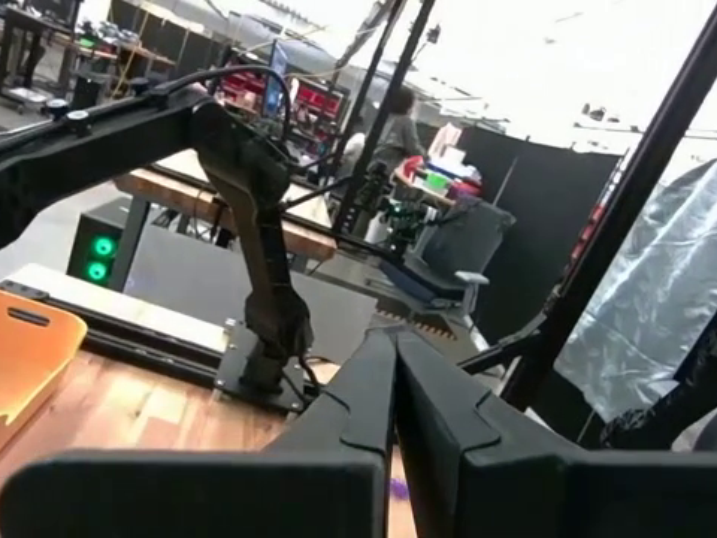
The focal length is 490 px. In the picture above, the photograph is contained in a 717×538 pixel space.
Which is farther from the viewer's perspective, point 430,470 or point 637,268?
point 637,268

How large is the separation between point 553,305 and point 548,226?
3018 mm

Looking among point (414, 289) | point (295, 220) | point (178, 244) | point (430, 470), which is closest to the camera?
point (430, 470)

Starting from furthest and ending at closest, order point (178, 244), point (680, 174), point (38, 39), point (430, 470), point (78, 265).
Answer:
point (38, 39) > point (680, 174) > point (78, 265) > point (178, 244) > point (430, 470)

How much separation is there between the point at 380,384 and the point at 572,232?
3.478 meters

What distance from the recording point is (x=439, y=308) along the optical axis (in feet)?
9.788

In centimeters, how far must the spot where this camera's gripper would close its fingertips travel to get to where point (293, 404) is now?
59.9

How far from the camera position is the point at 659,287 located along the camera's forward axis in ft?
7.728

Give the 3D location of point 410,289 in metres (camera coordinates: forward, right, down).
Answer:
(2.998, 0.318, 0.125)

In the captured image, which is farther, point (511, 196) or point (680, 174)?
point (511, 196)

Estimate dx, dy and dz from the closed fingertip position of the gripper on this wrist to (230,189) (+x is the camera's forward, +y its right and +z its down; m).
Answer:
(0.359, -0.133, -0.097)

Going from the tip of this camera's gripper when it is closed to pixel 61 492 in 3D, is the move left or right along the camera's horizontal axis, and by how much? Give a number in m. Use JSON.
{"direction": "left", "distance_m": 0.030}

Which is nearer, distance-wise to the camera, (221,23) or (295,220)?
(295,220)

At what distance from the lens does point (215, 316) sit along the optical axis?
5.181 ft

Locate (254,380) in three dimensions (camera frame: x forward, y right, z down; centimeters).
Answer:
(68.0, -14.6, 15.7)

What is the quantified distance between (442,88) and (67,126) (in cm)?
511.5

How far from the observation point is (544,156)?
379.8 cm

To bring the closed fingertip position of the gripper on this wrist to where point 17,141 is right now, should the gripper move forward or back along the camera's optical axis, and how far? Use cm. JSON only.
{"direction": "forward", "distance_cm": 17.8}

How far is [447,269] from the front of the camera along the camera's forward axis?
3.038 m

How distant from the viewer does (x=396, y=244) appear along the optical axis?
2.047 metres

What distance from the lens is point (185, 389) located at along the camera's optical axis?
2.103 ft

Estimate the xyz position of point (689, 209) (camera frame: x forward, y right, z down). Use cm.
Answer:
(233.8, 160.3, -28.6)

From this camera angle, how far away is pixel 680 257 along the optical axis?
231.0 centimetres

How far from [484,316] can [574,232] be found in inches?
37.57

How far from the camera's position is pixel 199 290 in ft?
5.122

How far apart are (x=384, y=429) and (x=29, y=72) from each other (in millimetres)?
5977

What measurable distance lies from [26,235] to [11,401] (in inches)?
102.21
